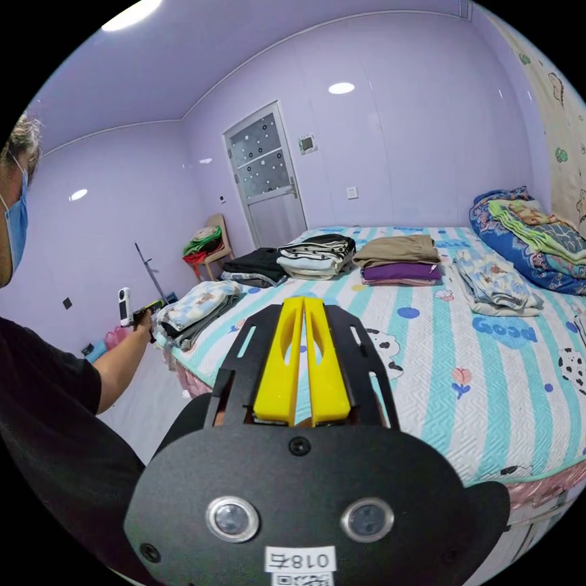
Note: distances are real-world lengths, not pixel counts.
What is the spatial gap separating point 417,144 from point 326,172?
2.738 ft

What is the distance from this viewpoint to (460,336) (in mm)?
386

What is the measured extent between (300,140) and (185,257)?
6.815 ft

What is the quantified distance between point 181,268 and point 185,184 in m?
1.242

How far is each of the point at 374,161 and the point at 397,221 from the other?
0.541 m

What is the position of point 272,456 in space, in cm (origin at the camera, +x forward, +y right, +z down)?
(4.0, -0.6, 4.5)

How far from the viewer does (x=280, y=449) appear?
0.042 meters

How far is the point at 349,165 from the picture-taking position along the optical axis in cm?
139.1

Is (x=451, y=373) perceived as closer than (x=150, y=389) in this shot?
Yes

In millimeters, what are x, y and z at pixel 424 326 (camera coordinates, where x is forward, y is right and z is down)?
(469, 385, 94)

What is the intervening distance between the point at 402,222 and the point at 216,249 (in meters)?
2.242

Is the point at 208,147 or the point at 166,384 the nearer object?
the point at 166,384

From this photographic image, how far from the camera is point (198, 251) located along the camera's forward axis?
2.328m

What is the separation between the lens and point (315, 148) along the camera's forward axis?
1.453 metres

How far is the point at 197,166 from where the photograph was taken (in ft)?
7.455

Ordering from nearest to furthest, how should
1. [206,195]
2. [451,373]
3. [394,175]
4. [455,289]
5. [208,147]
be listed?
[451,373] → [455,289] → [394,175] → [208,147] → [206,195]

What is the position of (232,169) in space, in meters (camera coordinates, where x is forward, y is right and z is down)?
(2.038, -0.774, -1.539)

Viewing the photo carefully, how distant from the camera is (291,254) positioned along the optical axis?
939 millimetres

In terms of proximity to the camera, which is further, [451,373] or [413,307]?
[413,307]

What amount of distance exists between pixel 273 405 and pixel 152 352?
7.861 feet

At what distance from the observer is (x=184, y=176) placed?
2263 mm

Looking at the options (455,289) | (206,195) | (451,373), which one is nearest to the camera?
(451,373)

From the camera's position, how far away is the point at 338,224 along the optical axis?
175.2 cm
